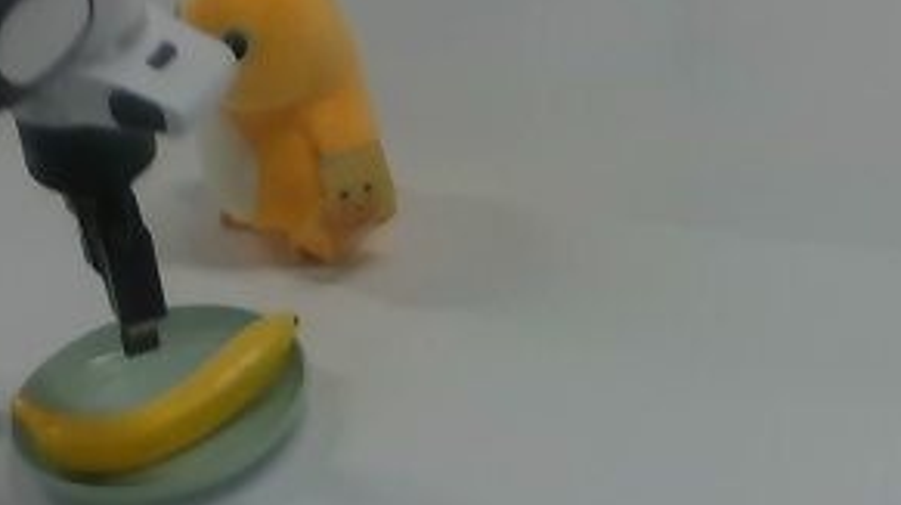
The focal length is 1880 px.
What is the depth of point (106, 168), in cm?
103.6
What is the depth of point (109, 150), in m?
1.031
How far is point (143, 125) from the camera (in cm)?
99.1
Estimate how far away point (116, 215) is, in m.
1.061
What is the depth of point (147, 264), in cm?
104.8
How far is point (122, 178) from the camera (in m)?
1.046
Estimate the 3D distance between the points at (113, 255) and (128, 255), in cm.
0.9
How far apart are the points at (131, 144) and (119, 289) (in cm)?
8.2
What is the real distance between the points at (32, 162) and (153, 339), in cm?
12.9
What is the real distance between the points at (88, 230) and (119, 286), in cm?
4.7
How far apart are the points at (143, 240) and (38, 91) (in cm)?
10.4
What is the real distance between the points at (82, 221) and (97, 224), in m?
0.021
